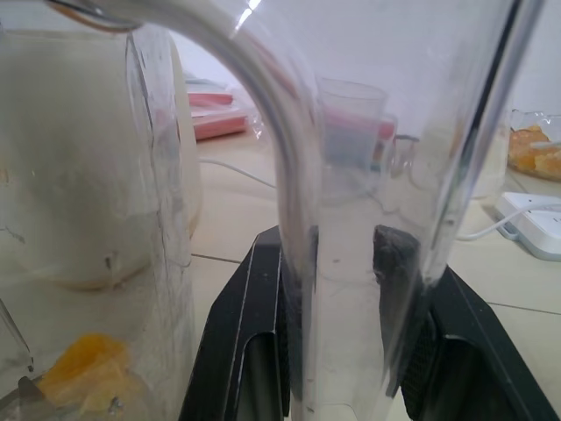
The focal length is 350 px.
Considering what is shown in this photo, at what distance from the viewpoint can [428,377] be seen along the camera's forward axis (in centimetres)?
6.4

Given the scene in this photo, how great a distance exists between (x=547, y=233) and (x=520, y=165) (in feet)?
0.706

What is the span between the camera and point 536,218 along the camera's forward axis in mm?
327

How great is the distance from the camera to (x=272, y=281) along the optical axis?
0.222 feet

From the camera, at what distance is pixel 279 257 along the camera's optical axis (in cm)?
7.2

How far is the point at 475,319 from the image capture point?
0.064 meters

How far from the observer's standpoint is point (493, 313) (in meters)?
0.067

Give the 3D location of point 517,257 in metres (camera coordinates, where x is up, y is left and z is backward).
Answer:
(-0.042, -0.217, -0.307)

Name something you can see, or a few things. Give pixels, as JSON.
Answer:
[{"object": "orange segment", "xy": [88, 369]}]

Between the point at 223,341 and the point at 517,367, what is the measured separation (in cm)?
5.0

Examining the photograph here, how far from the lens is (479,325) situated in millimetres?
63

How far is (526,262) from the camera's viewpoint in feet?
0.991

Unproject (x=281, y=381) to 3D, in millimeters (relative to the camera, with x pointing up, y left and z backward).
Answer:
(-33, -1, -66)
